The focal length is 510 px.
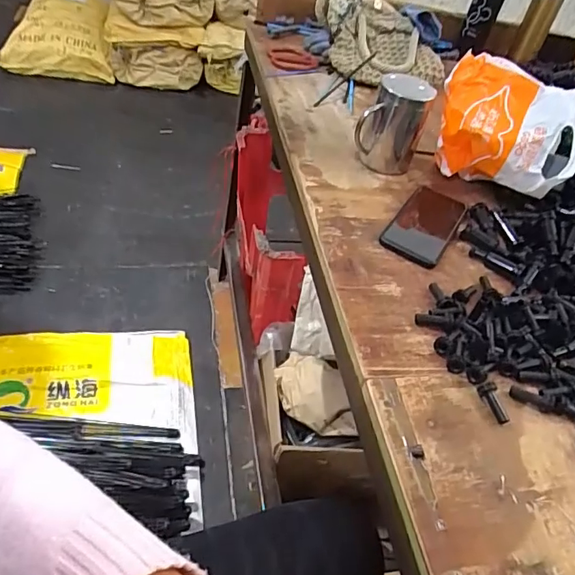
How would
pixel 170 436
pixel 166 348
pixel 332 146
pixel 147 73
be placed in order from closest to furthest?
pixel 332 146 < pixel 170 436 < pixel 166 348 < pixel 147 73

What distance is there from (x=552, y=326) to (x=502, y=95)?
33.3 centimetres

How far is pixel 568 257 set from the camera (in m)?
0.611

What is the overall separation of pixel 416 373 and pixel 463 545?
15.1 cm

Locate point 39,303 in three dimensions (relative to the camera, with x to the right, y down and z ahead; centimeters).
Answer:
(-65.8, 4.2, 136.6)

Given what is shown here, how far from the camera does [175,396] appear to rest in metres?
1.223

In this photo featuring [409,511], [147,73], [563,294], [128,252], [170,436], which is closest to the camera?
[409,511]

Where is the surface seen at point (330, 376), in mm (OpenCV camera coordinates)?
(84, 174, 1006)

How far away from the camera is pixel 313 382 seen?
100.6 cm

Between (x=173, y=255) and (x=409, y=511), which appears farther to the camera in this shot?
(x=173, y=255)

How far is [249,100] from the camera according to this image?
3.603 feet

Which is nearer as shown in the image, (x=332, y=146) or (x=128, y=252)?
(x=332, y=146)

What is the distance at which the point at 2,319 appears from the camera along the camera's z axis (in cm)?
132.2

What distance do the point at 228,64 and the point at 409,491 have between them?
2.116 meters

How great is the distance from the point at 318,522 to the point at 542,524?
18.6 centimetres

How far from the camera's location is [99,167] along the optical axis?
5.740 feet

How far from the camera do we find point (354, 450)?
0.976 metres

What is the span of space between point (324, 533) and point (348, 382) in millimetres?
190

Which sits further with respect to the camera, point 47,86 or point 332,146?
point 47,86

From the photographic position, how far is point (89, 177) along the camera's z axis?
170.4cm

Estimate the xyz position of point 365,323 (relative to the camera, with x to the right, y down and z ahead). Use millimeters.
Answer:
(79, 37, 519)

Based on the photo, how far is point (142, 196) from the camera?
5.520 ft

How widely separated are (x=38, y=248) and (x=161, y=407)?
0.621 metres
